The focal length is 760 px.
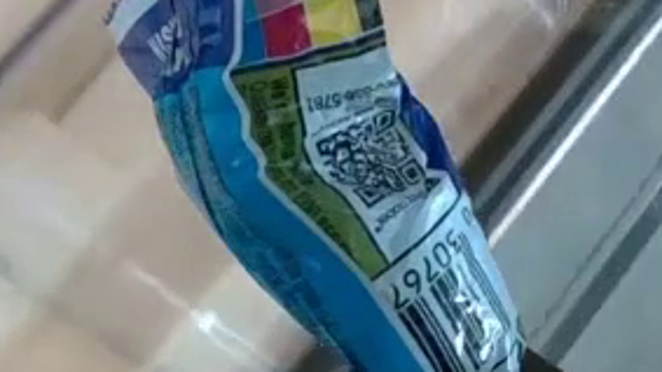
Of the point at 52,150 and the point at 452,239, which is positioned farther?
the point at 52,150

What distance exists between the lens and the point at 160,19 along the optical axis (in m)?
0.084

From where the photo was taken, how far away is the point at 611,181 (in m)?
0.351

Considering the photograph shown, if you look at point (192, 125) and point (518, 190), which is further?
point (518, 190)

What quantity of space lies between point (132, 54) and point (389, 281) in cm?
3.8

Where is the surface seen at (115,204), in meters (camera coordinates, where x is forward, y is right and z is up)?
(0.245, -0.067, -0.006)

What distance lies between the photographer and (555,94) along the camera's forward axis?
0.317 meters

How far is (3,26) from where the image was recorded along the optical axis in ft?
0.727

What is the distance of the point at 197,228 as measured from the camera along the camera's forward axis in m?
0.260

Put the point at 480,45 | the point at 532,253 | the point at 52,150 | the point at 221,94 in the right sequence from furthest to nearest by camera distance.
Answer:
the point at 532,253, the point at 480,45, the point at 52,150, the point at 221,94

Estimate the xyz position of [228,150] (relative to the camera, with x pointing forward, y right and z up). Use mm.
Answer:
(80, -10, 3)

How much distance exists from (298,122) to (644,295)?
1.713m

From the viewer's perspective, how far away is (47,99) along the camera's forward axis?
230 mm

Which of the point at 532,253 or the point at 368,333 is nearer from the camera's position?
the point at 368,333

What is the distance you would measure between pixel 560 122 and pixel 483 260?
245 mm

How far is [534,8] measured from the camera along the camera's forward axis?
315 millimetres

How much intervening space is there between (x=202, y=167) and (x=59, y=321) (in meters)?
0.182

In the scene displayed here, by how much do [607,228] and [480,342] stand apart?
0.296 metres

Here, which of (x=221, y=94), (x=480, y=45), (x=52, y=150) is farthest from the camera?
(x=480, y=45)

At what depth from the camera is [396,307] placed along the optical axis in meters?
0.081

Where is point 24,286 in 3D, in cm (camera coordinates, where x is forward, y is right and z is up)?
(23.6, -9.2, -3.1)

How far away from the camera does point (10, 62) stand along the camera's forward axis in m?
0.224
